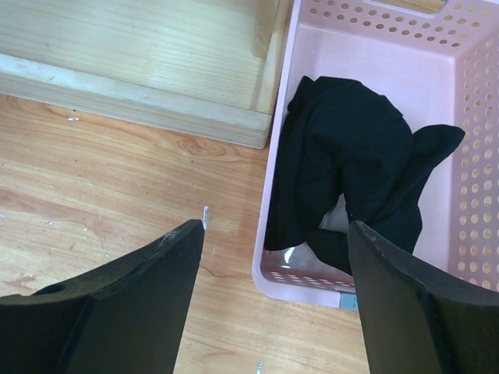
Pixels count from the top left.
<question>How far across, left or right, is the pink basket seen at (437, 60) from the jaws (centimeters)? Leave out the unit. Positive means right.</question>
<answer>17.6</answer>
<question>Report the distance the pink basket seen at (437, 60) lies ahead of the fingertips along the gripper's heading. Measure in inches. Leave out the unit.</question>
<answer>10.9</answer>
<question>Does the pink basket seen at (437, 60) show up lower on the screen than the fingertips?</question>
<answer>no</answer>
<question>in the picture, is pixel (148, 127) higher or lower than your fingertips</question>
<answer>higher</answer>
